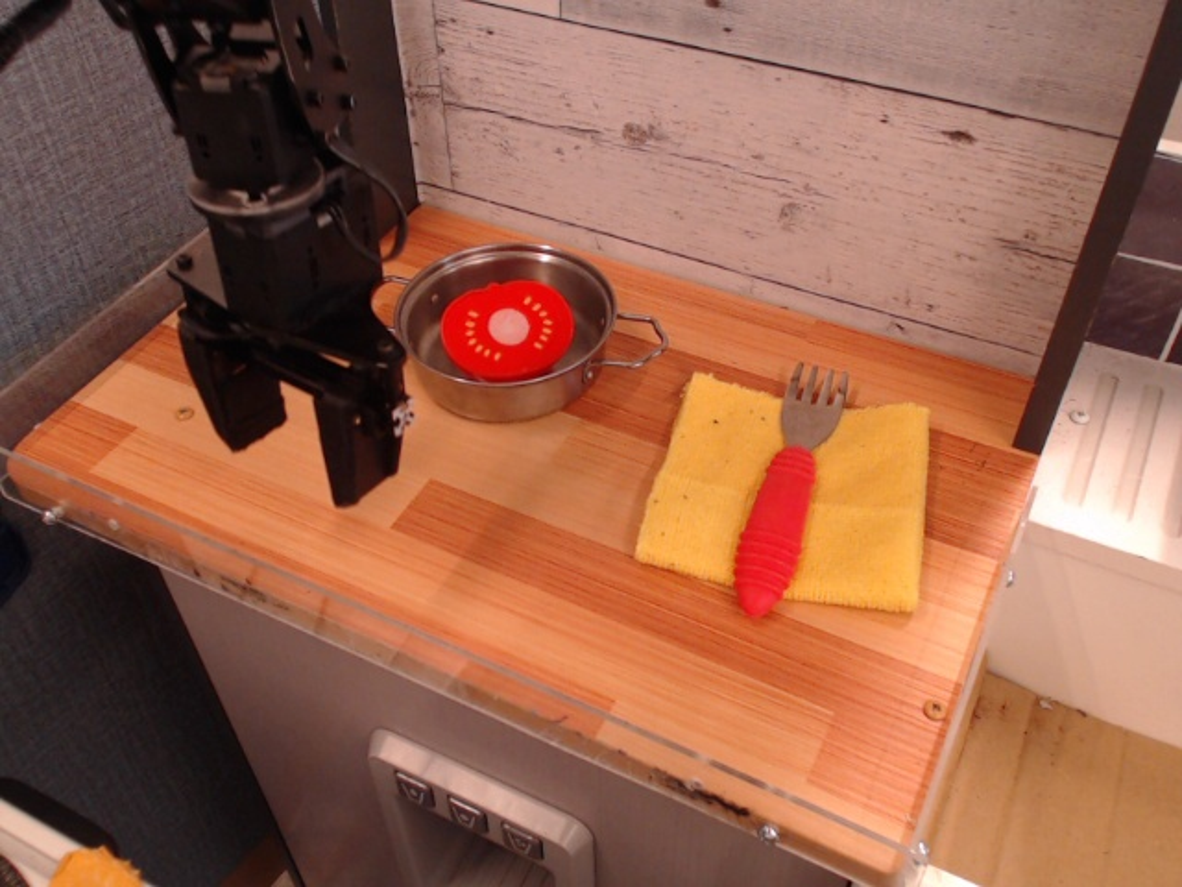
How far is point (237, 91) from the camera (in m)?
0.310
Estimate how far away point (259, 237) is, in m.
0.334
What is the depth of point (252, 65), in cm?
31.8
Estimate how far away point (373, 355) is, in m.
0.345
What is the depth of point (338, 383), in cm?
35.7
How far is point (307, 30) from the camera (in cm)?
31.3
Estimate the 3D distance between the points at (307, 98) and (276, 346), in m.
0.094
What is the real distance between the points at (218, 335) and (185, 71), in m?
0.099
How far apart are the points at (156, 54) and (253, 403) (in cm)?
13.6
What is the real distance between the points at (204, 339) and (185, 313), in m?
0.020
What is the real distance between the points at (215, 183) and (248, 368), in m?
0.092
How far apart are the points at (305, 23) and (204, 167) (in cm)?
5.2
